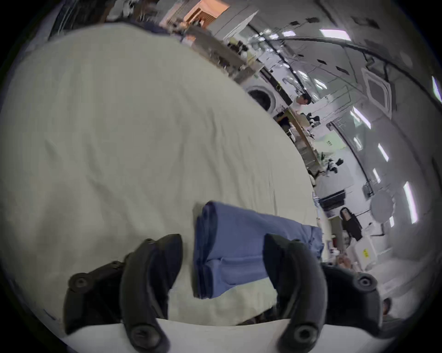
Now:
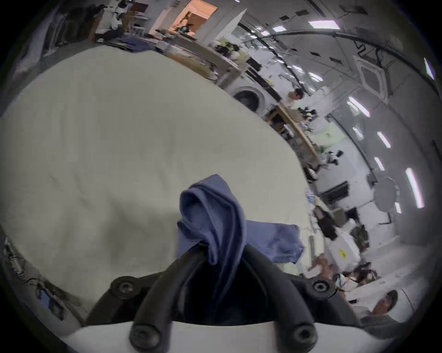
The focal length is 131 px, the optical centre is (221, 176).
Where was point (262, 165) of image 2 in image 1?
[283, 164]
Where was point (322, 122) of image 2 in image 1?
[324, 129]
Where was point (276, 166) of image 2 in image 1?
[292, 168]
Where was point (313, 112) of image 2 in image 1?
[316, 118]
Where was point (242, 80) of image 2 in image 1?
[255, 79]
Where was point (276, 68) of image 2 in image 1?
[281, 71]
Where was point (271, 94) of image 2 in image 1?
[282, 97]
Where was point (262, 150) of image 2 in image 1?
[280, 151]
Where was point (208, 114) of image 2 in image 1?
[236, 106]
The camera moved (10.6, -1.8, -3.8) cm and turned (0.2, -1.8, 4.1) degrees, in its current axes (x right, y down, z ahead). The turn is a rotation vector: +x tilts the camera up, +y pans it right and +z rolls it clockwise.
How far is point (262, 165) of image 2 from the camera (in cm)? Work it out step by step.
Match in image 1: (283, 164)
Lens distortion: too large to triangulate
Estimated depth ≈ 57.8 cm
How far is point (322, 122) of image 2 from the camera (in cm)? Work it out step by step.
Match in image 1: (324, 129)
Lens distortion: too large to triangulate
Estimated depth ≈ 520.2 cm
